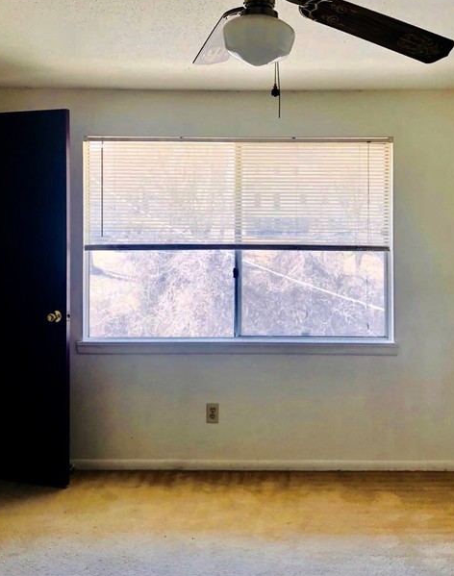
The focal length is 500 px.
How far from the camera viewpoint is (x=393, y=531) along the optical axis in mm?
2484

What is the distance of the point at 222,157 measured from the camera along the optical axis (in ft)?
10.2

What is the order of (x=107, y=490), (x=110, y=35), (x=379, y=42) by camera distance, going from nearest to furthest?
1. (x=379, y=42)
2. (x=110, y=35)
3. (x=107, y=490)

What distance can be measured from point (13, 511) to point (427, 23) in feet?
10.1

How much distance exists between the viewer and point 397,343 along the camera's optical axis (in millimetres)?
3129

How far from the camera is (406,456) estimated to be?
3.17 meters

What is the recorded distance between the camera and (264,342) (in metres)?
3.14

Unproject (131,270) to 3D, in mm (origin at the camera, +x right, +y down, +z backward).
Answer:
(-609, -114, -3210)

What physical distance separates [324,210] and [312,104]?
26.4 inches

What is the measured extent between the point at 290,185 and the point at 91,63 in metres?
1.34

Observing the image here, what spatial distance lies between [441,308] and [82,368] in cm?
229

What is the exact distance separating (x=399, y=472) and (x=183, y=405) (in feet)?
4.60

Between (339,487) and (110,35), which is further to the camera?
(339,487)

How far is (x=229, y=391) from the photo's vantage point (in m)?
3.19

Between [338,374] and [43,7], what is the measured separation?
2500mm

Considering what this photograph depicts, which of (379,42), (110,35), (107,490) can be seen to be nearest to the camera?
(379,42)

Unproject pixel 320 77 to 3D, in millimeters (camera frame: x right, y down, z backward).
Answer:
(543, -1219, -2817)

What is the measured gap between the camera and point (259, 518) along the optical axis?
2606 mm

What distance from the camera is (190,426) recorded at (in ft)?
10.5

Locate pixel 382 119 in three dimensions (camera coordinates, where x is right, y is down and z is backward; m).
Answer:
(0.97, -1.06, -3.06)

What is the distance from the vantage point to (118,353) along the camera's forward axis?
3.19m

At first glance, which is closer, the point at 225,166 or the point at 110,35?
the point at 110,35

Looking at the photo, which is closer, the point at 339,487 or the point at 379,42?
the point at 379,42
